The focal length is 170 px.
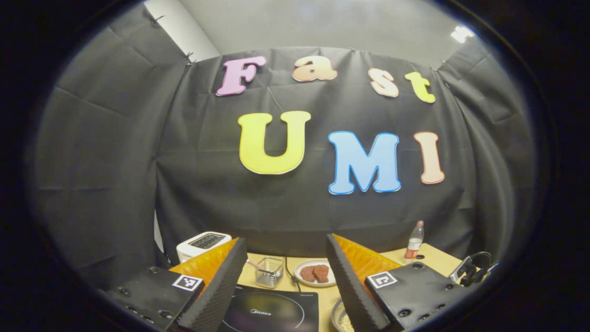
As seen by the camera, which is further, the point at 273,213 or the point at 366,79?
the point at 366,79

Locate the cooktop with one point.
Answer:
[266,314]

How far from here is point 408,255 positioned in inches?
20.07

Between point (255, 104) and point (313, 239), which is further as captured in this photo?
point (255, 104)

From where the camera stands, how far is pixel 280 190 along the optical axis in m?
0.75

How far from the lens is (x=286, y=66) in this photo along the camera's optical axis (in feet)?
2.93

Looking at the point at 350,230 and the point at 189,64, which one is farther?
the point at 189,64

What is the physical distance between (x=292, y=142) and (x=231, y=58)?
916 mm

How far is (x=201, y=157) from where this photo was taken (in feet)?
2.54

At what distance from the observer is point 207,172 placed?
2.510 ft

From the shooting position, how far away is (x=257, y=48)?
215.2cm

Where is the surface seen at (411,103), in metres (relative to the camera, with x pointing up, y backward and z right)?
(0.454, -0.824, 0.766)

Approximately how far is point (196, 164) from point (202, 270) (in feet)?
2.73

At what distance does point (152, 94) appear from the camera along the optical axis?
2.156 ft

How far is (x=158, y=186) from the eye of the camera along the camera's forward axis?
732mm

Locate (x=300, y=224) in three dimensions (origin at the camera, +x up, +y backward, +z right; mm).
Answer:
(-304, -727, 27)

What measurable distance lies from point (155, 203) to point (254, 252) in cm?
67.3

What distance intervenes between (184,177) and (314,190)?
683mm
